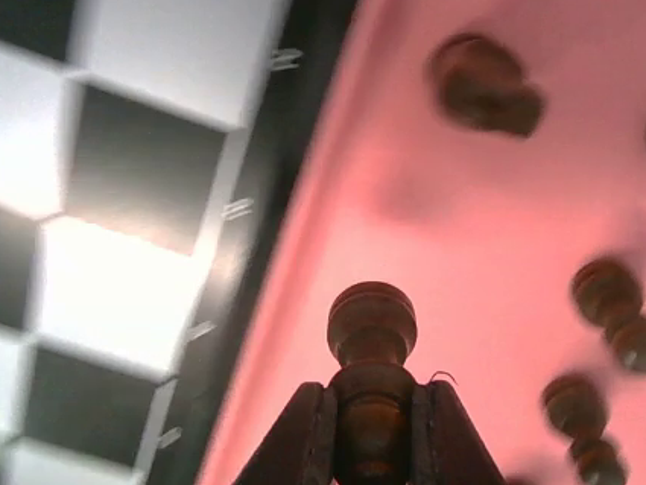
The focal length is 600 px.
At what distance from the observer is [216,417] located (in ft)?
0.49

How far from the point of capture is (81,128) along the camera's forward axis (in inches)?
4.68

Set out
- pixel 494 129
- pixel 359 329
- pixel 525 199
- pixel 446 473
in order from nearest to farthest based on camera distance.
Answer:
pixel 446 473, pixel 494 129, pixel 359 329, pixel 525 199

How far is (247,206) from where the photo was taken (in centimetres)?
12.3

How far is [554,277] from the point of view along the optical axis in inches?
5.35

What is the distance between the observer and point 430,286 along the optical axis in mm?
140

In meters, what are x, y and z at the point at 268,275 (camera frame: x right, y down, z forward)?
(-0.012, 0.007, 0.131)

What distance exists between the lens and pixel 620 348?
0.12 m

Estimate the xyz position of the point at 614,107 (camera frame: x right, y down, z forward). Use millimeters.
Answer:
(61, -28, 117)

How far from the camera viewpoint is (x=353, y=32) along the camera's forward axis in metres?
0.11

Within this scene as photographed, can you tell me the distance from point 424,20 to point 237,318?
75 millimetres

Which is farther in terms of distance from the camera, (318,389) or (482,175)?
(482,175)

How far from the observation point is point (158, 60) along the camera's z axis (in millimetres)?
111

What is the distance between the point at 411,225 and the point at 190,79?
57mm

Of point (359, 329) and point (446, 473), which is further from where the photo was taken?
point (359, 329)

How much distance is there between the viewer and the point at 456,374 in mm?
151

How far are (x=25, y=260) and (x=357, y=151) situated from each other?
7.6 centimetres

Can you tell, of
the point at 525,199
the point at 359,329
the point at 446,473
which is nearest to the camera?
the point at 446,473

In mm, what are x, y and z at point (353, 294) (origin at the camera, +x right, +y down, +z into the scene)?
(6, 10, 112)

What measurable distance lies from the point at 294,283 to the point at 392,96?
0.159ft

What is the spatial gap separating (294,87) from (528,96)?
0.148 feet

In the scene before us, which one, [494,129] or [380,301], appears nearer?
[494,129]
